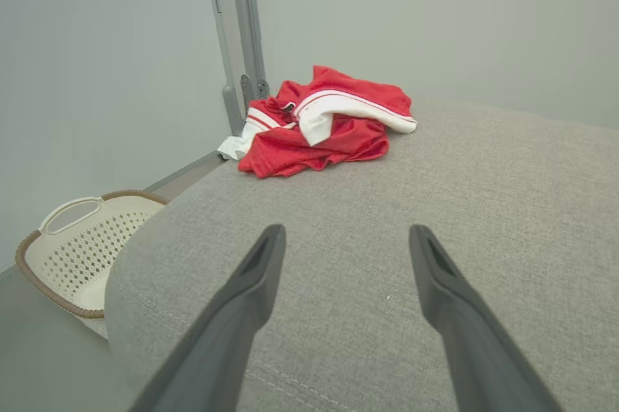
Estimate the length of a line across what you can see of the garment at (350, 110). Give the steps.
Actual span: about 21.7 cm
Opposite edges: (242, 133), (409, 98)
Span in the image = sqrt((409 - 242)^2 + (133 - 98)^2) = 171 px
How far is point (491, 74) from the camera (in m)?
0.709
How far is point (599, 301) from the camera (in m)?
0.194
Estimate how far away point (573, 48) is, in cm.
61.3
